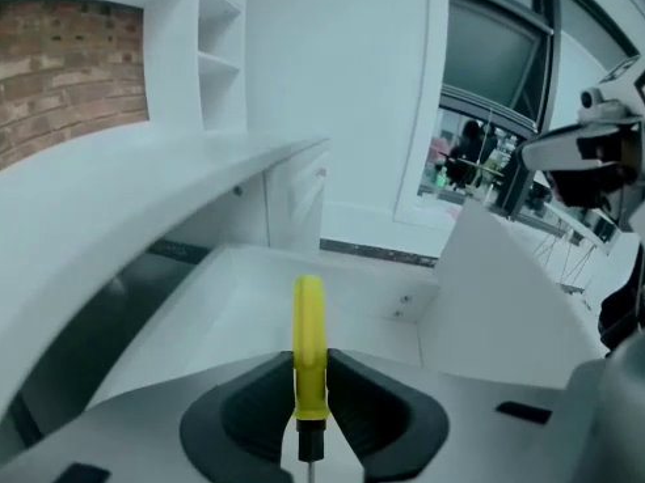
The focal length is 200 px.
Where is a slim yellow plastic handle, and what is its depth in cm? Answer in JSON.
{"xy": [310, 326], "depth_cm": 11.2}
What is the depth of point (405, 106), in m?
0.76
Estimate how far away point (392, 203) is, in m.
1.07
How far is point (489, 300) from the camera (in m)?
0.13
